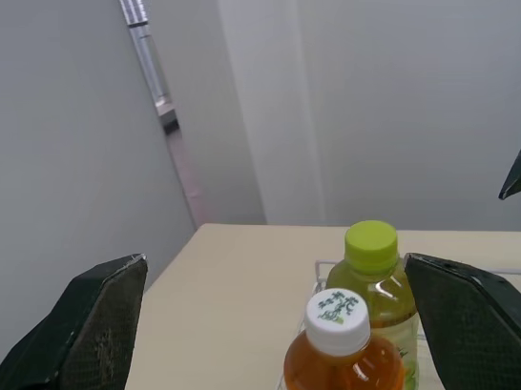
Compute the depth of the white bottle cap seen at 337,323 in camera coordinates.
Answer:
17 cm
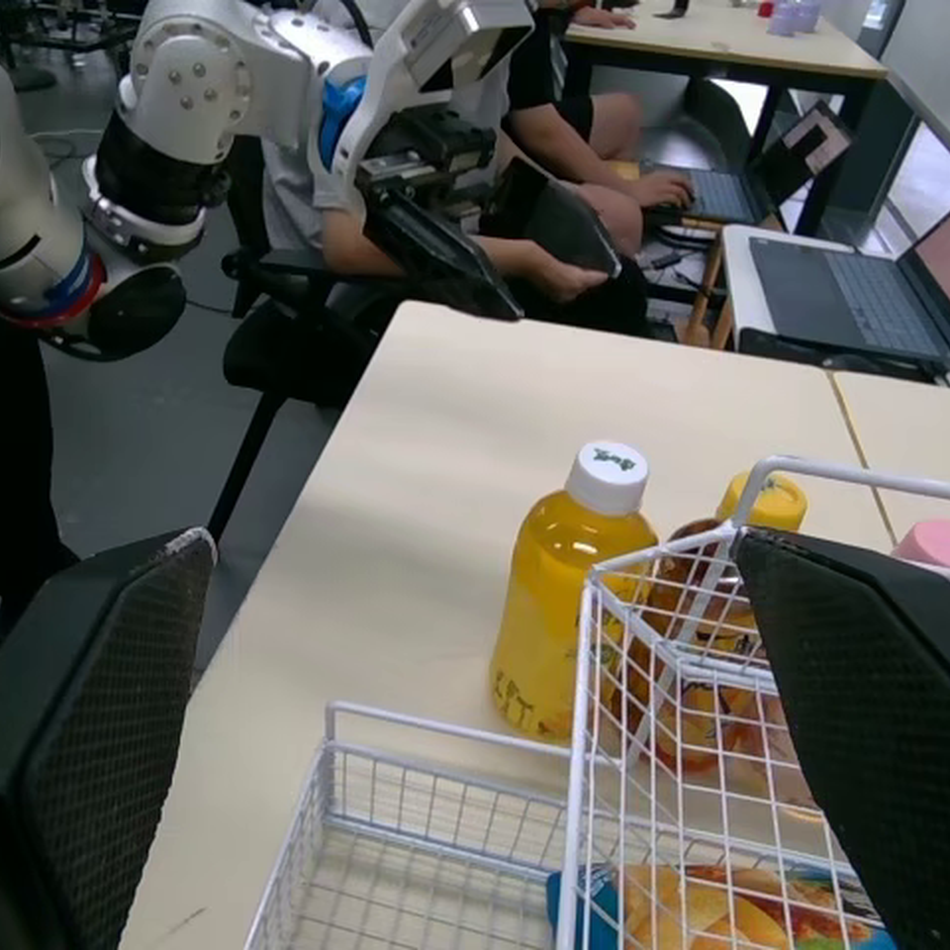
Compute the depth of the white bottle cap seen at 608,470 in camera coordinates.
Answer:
30 cm
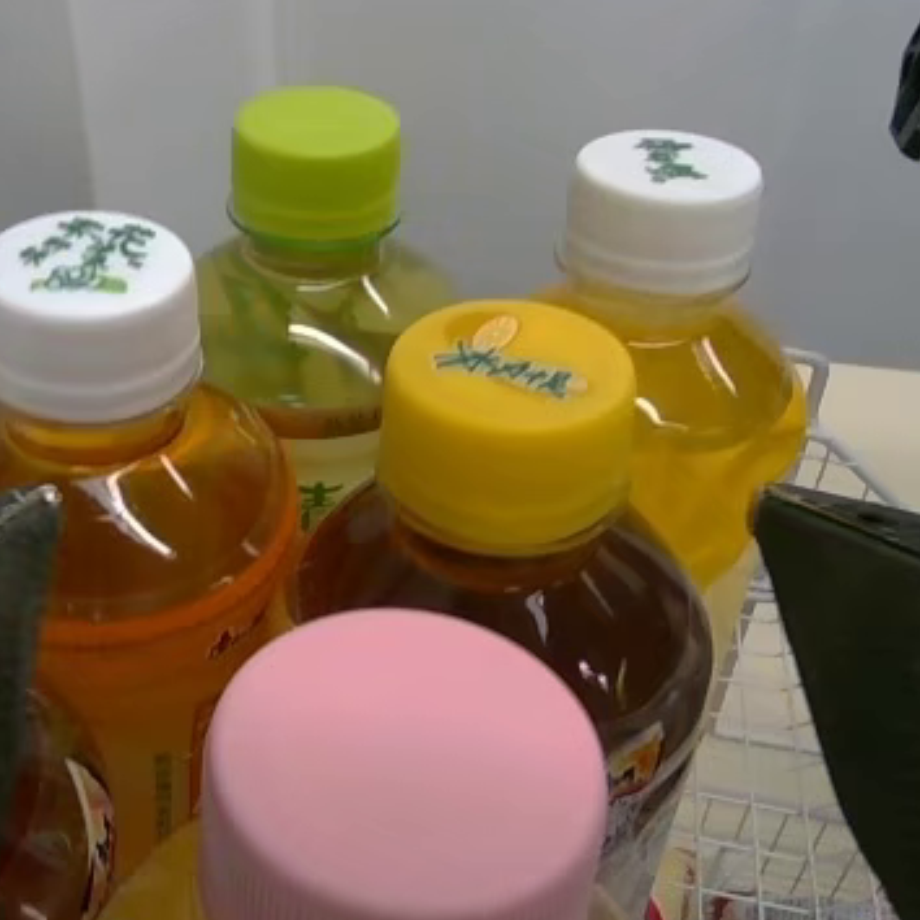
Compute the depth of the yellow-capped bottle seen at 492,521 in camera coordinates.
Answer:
12 cm
